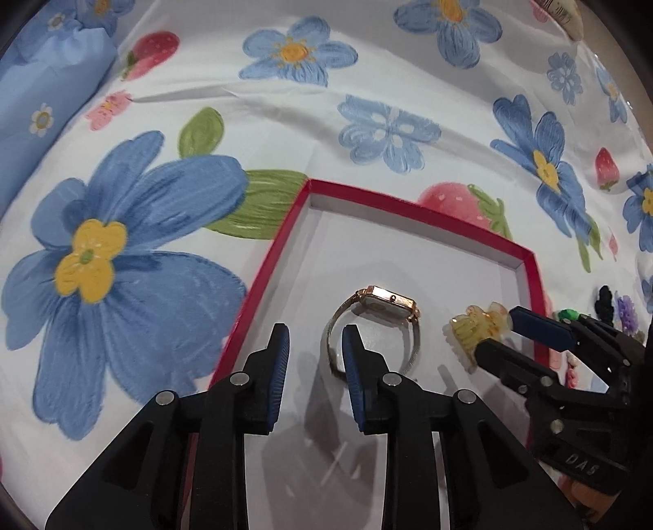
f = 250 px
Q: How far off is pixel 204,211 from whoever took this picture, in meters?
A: 0.168 meters
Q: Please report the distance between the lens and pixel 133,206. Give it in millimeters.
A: 164 millimeters
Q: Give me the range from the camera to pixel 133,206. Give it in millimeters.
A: 164 millimeters
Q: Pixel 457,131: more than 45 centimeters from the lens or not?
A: No
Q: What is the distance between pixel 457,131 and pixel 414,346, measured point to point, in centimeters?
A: 24.1 centimeters
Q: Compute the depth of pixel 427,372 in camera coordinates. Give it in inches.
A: 5.5 inches
